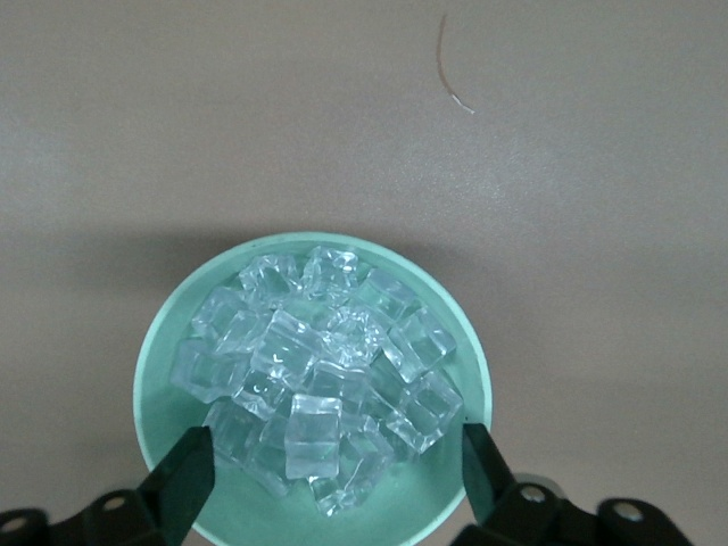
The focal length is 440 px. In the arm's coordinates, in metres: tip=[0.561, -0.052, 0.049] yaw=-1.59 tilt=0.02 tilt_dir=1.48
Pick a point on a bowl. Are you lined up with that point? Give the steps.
Bowl: pixel (415, 497)
Going straight down, the gripper lands at: (341, 410)
Gap right in the picture ≈ 0.030 m
Gap up in the picture ≈ -0.033 m
Picture right, in the arm's axes = (cos(yaw), sin(yaw)) = (cos(-1.59), sin(-1.59)) = (-0.019, -1.000)
Picture up, in the arm's axes = (-sin(yaw), cos(yaw)) = (1.000, -0.019)
Move = gap right · picture right + gap up · picture up = 0.030 · (-0.019, -1.000) + (-0.033) · (1.000, -0.019) = (-0.034, -0.029) m
Target = tip + move = (0.561, -0.052) + (-0.034, -0.029) = (0.527, -0.081) m
Distance to move = √((-0.034)² + (-0.029)²) = 0.045 m
Lined up (within 0.02 m)? 0.045 ≥ 0.02, so no
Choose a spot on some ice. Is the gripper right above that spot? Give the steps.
Ice: pixel (312, 431)
Going straight down, the gripper lands at: (341, 410)
Gap right in the picture ≈ -0.013 m
Gap up in the picture ≈ -0.010 m
Picture right, in the arm's axes = (cos(yaw), sin(yaw)) = (cos(-1.59), sin(-1.59)) = (-0.019, -1.000)
Picture up, in the arm's axes = (-sin(yaw), cos(yaw)) = (1.000, -0.019)
Move = gap right · picture right + gap up · picture up = -0.013 · (-0.019, -1.000) + (-0.010) · (1.000, -0.019) = (-0.010, 0.013) m
Target = tip + move = (0.561, -0.052) + (-0.010, 0.013) = (0.551, -0.039) m
Distance to move = √((-0.010)² + 0.013²) = 0.016 m
Lined up (within 0.02 m)? 0.016 < 0.02, so yes
